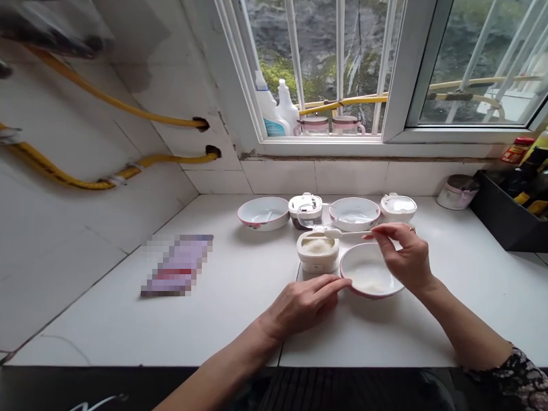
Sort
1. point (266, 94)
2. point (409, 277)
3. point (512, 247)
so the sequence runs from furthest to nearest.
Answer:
point (266, 94)
point (512, 247)
point (409, 277)

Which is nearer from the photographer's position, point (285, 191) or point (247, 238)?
point (247, 238)

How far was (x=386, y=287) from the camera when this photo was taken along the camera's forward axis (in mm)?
323

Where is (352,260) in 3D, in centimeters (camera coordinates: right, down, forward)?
(15.0, 14.5, 39.3)

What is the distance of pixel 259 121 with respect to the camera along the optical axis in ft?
1.859

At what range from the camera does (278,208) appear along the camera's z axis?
1.893 feet

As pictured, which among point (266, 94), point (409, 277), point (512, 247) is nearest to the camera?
point (409, 277)

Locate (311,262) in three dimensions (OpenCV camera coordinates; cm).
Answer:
(6.5, 13.3, 37.1)

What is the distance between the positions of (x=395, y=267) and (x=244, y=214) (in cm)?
37.7

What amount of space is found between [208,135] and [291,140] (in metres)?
0.196

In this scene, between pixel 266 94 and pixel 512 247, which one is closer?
pixel 512 247

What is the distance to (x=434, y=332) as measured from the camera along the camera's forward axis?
0.271 metres

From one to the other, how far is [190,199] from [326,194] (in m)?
0.402

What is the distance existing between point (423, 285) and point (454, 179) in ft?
1.377

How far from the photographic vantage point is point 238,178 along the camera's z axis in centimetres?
67.0

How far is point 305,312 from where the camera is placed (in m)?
0.281

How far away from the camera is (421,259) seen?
234 millimetres

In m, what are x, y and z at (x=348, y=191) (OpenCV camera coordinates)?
(0.215, -0.056, 0.586)

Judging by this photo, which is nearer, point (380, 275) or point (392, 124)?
point (380, 275)

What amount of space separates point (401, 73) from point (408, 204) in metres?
0.358

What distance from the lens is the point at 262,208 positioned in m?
0.564

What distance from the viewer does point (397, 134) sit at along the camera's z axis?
1.497ft

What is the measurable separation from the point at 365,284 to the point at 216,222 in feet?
1.353
